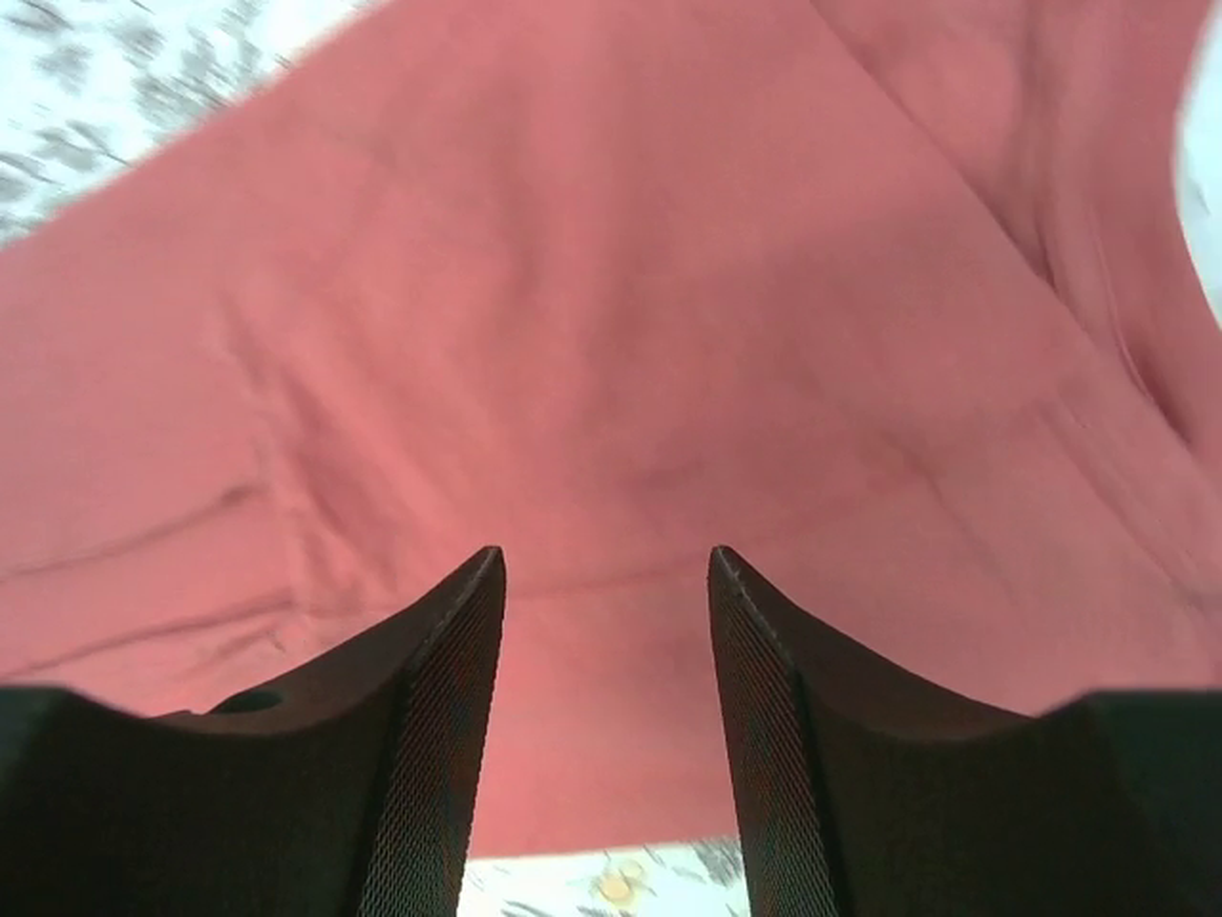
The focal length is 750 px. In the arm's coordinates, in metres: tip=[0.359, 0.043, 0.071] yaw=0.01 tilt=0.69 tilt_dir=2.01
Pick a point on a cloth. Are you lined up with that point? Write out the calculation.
Cloth: pixel (617, 287)
Going straight down, the gripper lands at: (681, 483)
Error right in the image: about -0.017 m
Error up in the image: about 0.052 m
Image right, in the arm's axes = (cos(yaw), sin(yaw)) = (cos(0.01), sin(0.01)) = (1.000, 0.010)
Image up, in the arm's axes = (-sin(yaw), cos(yaw)) = (-0.010, 1.000)
Move = error right * image right + error up * image up = -0.017 * (1.000, 0.010) + 0.052 * (-0.010, 1.000) = (-0.018, 0.052) m
Goal = tip + move = (0.359, 0.043) + (-0.018, 0.052) = (0.341, 0.095) m
Distance to move = sqrt((-0.018)^2 + 0.052^2) = 0.055 m
Lined up (within 0.02 m)? 0.055 >= 0.02, so no
